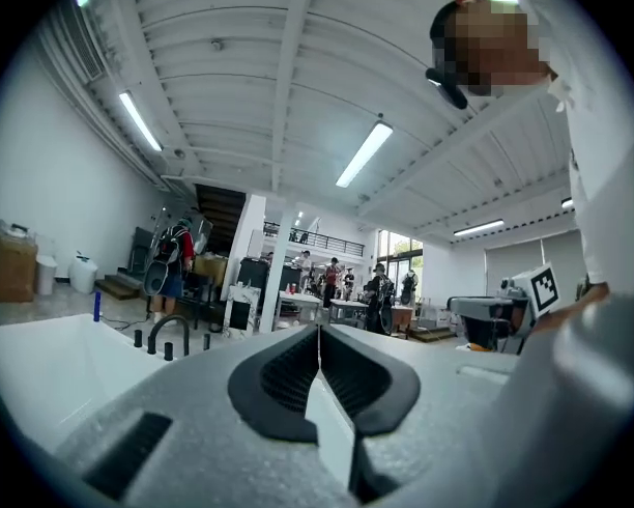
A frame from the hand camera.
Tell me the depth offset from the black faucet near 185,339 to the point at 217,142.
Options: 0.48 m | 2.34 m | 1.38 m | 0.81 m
1.38 m

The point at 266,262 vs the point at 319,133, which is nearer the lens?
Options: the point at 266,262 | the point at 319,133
the point at 319,133

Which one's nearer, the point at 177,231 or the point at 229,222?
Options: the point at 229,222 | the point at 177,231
the point at 177,231

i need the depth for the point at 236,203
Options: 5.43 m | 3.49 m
3.49 m

